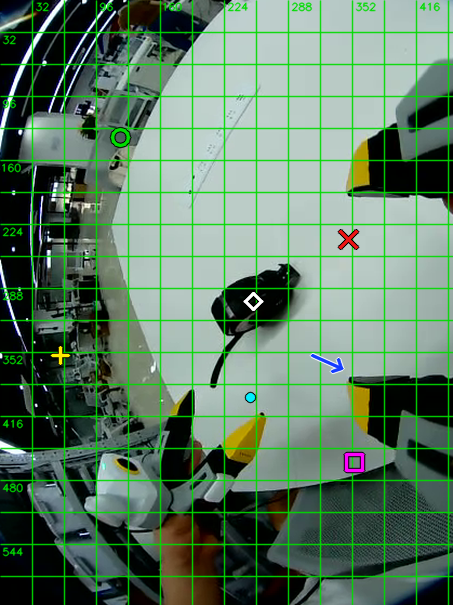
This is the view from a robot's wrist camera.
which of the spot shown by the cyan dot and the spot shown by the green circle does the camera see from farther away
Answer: spot shown by the green circle
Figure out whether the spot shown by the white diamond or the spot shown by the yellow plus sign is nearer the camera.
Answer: spot shown by the white diamond
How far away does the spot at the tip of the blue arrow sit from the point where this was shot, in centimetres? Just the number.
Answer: 24.3
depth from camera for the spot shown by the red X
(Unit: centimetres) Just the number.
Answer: 22.1
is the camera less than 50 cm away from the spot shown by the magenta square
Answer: yes
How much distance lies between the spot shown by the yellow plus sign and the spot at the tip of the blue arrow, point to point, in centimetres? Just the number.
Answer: 642.7
